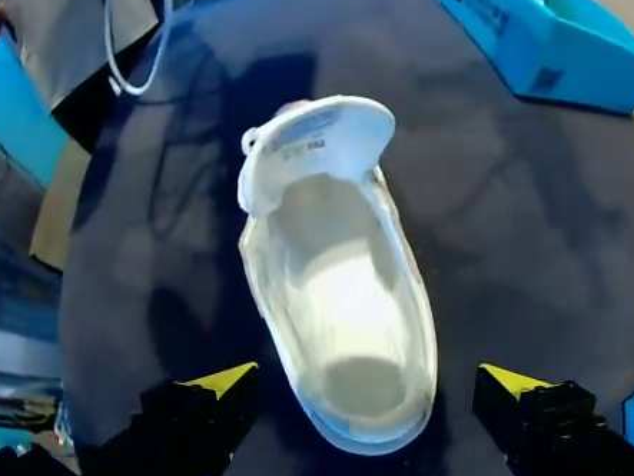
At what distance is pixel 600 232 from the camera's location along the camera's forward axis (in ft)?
0.74

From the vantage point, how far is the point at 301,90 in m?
0.35

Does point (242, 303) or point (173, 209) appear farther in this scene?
point (173, 209)

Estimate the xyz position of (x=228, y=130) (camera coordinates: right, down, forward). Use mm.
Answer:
(-110, -129, 338)

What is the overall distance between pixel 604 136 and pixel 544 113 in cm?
11.9

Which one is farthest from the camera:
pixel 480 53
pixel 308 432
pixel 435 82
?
pixel 480 53

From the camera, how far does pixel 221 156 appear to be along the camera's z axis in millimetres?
323

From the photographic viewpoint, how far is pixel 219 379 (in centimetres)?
9.0

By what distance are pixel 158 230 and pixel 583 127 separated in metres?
0.57

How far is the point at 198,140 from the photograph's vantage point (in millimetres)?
341

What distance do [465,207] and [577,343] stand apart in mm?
177

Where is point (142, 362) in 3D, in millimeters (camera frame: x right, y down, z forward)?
(-180, 116, 245)

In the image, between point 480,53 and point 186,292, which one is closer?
point 186,292

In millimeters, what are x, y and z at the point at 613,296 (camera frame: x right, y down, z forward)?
(307, 57, 196)

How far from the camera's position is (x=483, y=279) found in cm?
23.1

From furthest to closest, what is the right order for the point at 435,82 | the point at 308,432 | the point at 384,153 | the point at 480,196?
the point at 435,82 → the point at 384,153 → the point at 480,196 → the point at 308,432

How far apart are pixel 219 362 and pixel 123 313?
131mm

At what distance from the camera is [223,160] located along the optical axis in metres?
0.32

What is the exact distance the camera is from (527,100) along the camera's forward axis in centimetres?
30.9

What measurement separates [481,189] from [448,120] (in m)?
0.10

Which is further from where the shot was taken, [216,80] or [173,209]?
[216,80]

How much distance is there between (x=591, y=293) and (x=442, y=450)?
215 millimetres

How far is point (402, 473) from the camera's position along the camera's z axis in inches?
7.05
